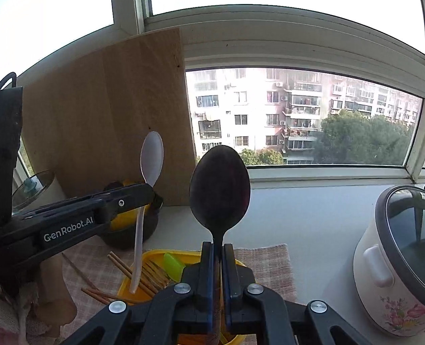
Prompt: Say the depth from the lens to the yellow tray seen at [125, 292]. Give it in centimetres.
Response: 19.1

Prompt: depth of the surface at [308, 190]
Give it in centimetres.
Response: 53.0

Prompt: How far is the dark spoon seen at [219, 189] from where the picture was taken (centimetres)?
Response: 13.1

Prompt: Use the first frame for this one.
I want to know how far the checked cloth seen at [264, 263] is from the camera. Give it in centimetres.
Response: 35.5

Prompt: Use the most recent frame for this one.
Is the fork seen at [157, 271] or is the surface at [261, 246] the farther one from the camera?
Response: surface at [261, 246]

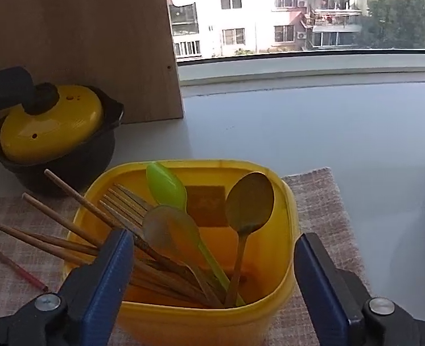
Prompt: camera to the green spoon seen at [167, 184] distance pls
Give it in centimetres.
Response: 25.1

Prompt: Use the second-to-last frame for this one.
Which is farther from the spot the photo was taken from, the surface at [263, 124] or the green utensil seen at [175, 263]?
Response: surface at [263, 124]

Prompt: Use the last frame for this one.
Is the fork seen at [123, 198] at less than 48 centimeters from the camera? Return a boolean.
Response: true

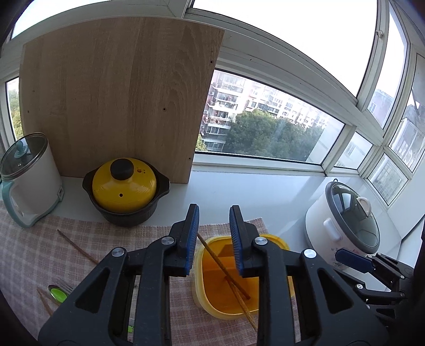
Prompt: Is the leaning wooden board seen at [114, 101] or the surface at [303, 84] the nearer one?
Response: leaning wooden board seen at [114, 101]

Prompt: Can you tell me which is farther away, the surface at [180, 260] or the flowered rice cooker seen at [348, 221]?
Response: flowered rice cooker seen at [348, 221]

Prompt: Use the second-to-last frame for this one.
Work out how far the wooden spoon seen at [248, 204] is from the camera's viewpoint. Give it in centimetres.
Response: 25.1

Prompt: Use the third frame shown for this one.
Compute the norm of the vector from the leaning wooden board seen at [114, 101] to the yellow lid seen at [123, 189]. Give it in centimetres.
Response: 19.1

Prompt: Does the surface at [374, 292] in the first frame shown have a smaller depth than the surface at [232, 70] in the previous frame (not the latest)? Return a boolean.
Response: true

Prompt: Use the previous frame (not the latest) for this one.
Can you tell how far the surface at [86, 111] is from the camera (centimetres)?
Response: 41.0

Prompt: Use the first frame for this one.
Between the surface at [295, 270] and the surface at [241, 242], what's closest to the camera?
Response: surface at [295, 270]

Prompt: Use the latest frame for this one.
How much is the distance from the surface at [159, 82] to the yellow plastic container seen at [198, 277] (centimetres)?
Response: 34.8

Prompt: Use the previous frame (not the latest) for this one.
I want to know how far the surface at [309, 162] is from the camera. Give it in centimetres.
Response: 44.0

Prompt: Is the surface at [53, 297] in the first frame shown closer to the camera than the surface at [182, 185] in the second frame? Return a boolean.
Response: true

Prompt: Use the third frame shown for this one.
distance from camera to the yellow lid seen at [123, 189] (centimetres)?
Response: 27.7

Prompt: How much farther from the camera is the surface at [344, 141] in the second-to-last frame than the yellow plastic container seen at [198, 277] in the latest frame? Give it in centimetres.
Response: 30.1

